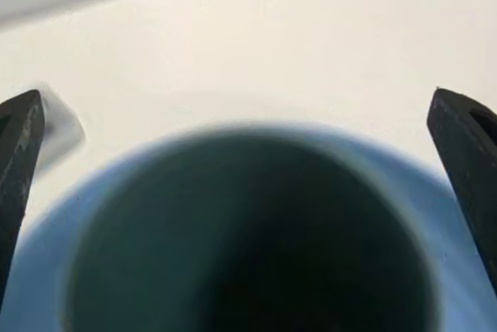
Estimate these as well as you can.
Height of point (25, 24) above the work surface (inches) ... 0.0
